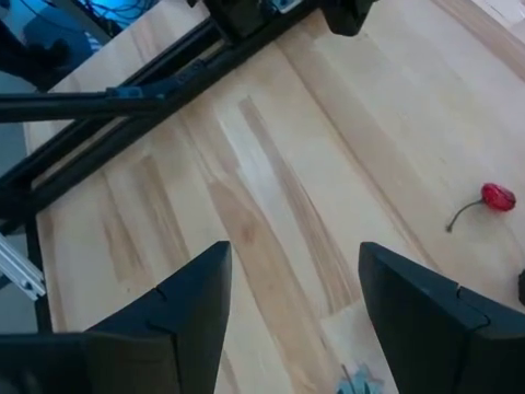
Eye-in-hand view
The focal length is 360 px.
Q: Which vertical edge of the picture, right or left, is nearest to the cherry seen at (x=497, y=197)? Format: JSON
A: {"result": "right"}
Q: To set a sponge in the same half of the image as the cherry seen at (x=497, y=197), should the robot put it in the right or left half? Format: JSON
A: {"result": "right"}
